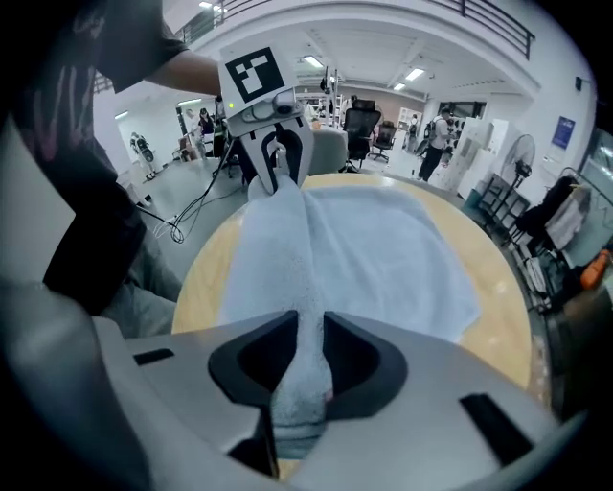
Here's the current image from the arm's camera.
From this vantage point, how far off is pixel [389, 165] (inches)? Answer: ~127.5 inches
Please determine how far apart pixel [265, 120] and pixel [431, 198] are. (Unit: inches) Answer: ~15.9 inches
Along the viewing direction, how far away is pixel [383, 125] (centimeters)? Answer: ~320.3 centimeters
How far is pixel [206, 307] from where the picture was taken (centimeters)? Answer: ~12.6 centimeters
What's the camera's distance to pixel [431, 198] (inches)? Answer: ~11.9 inches
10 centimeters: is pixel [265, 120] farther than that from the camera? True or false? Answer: true
